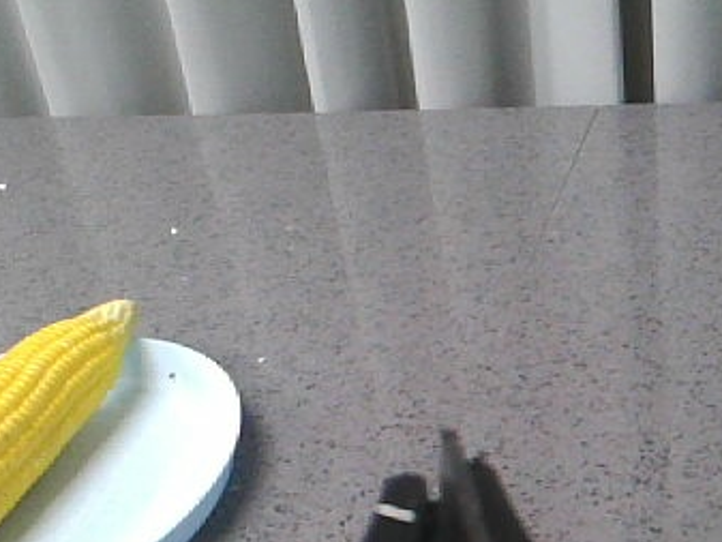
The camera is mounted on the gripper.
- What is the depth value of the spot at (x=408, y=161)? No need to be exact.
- 70 centimetres or so.
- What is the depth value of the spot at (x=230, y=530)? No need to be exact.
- 40 centimetres or so.
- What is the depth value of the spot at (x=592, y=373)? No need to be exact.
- 45 centimetres or so.
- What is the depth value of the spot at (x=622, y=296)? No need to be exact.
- 50 centimetres or so.
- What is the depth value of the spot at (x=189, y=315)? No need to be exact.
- 56 centimetres or so.
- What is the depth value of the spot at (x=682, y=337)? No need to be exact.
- 46 centimetres or so.
